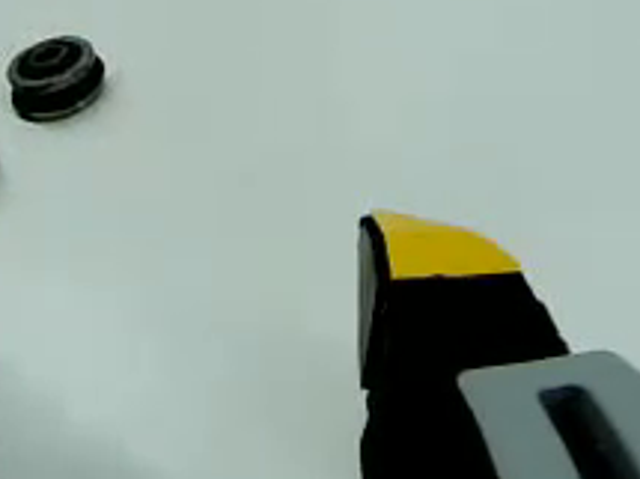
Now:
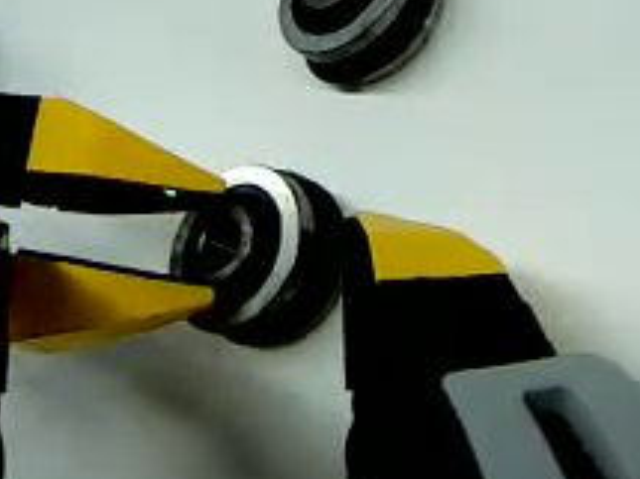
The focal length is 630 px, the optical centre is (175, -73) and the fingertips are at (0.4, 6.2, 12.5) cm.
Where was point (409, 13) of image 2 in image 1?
[72, 90]
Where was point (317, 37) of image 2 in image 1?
[21, 77]
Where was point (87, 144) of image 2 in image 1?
out of view
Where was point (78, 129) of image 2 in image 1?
out of view
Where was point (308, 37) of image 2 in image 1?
[17, 75]
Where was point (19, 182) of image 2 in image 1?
out of view
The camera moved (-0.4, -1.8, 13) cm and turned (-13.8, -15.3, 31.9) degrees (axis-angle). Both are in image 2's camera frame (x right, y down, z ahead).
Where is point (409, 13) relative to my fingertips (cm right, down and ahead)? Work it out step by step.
Same point in image 1: (72, 90)
Lens distortion: too large to triangulate
Estimated depth ≈ 14.1 cm
Right of the camera ≈ 5.5 cm
Down from the camera ≈ 2.0 cm
Offset = (right, down, depth) - fingertips = (5.5, 2.0, 14.1) - (0.4, 6.2, 12.5) = (5.1, -4.2, 1.6) cm
Would closing now pinch that exact spot? no
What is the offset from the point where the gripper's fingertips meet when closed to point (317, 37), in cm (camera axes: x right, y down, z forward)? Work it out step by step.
Same point in image 1: (21, 77)
Lens distortion: too large to triangulate
Estimated depth ≈ 15.1 cm
Right of the camera = (x - centre x) * depth / focal length = (317 - 175) * 15.1 / 630 = 3.4 cm
Down from the camera = (y - centre y) * depth / focal length = (37 - (-73)) * 15.1 / 630 = 2.6 cm
Offset = (right, down, depth) - fingertips = (3.4, 2.6, 15.1) - (0.4, 6.2, 12.5) = (3.0, -3.6, 2.6) cm
Would closing now pinch that exact spot? no
